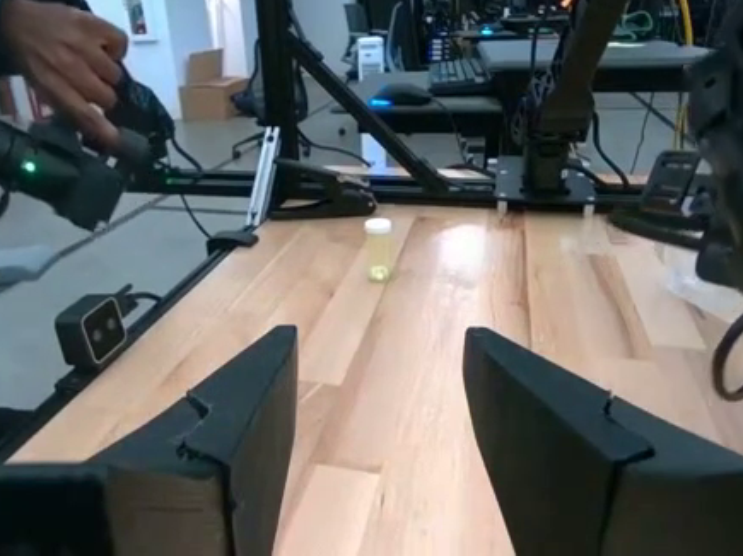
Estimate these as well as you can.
Q: How far is the small pale bottle from my fingertips? Roughly is fine.
A: 45 cm
